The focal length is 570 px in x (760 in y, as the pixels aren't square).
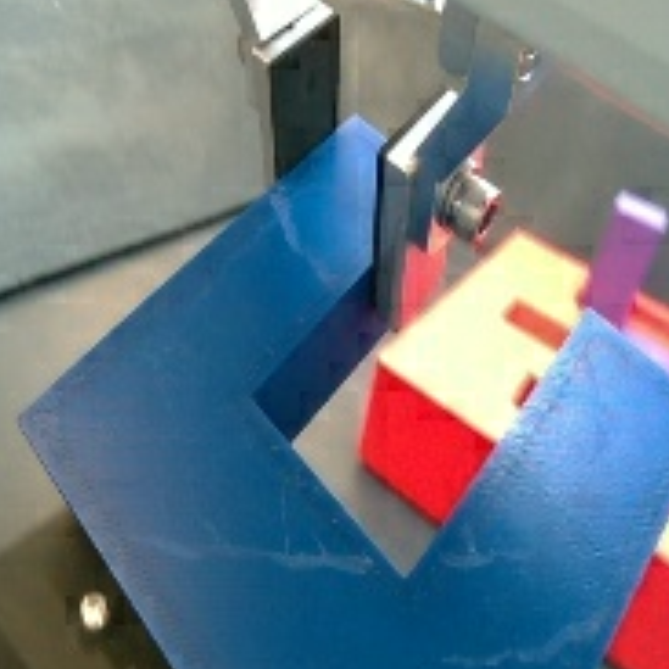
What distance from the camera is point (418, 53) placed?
22.65 inches

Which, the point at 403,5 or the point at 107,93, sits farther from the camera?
the point at 403,5

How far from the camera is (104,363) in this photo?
0.12 meters

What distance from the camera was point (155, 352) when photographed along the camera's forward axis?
0.12m

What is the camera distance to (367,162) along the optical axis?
0.15m

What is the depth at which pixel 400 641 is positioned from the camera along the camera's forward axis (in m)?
0.10

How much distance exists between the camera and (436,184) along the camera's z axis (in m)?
0.12

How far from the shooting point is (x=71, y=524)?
0.24 metres

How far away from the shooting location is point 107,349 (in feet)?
0.41

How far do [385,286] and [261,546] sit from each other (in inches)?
2.18

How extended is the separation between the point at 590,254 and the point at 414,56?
0.22 meters

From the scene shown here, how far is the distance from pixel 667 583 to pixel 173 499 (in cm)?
22.0

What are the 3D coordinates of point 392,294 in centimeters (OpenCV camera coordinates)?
(1.4, -0.7, 13.6)

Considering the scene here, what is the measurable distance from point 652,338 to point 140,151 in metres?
0.40

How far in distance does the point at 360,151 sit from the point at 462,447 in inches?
6.14

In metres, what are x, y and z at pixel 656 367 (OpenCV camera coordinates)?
(0.072, 0.006, 0.129)

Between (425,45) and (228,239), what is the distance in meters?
0.49

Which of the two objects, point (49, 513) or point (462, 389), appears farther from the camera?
point (462, 389)

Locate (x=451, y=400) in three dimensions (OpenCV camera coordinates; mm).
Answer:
(57, 24, 282)

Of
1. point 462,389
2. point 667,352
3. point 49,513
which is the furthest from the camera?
point 667,352

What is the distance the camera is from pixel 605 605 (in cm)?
10.4

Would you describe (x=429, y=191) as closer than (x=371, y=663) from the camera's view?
No

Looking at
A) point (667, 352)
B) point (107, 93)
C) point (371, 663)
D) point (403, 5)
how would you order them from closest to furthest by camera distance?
point (371, 663) → point (667, 352) → point (107, 93) → point (403, 5)
